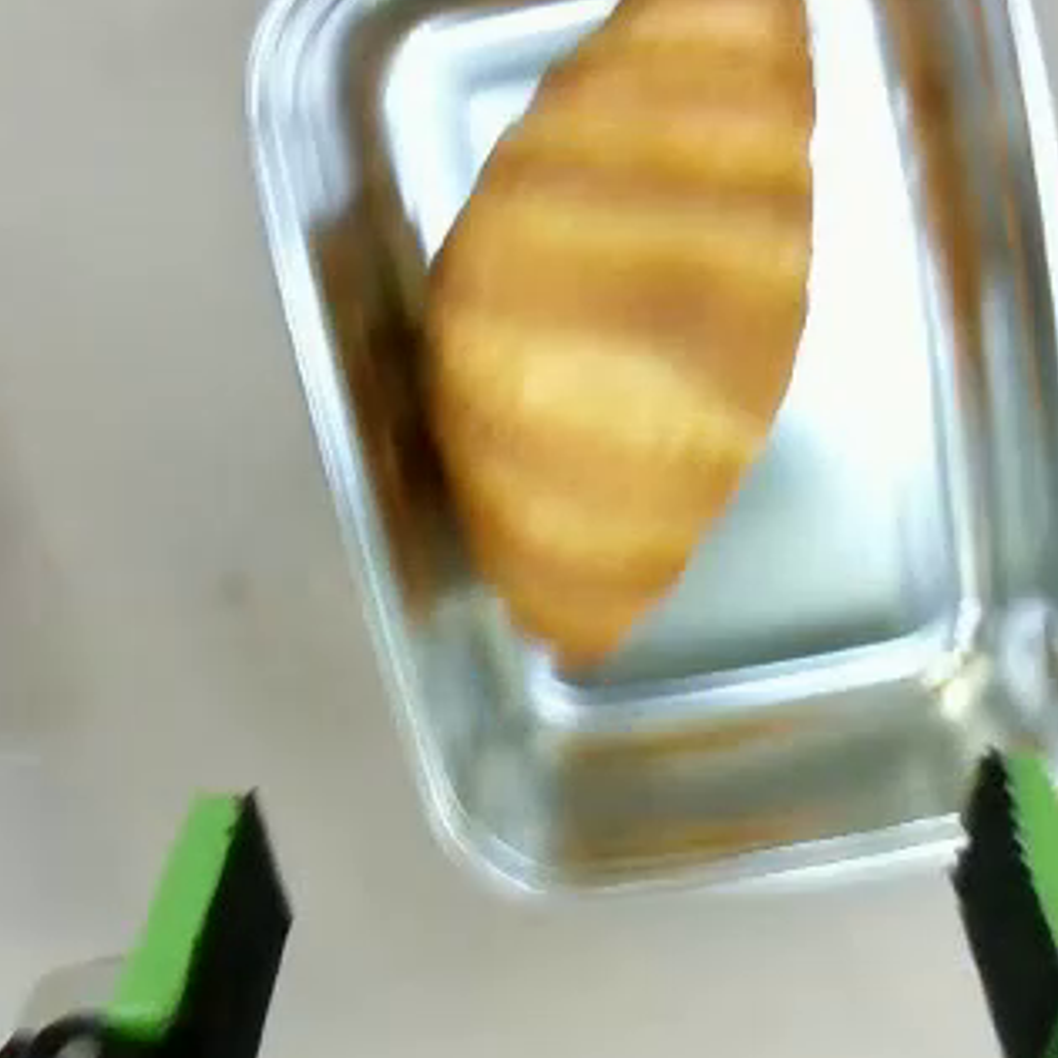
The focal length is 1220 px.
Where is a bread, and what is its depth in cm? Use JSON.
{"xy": [616, 293], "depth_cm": 20.5}
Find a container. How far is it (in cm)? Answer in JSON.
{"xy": [885, 612], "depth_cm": 26.5}
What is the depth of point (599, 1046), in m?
0.310
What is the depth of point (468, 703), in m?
0.249
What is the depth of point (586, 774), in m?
0.261
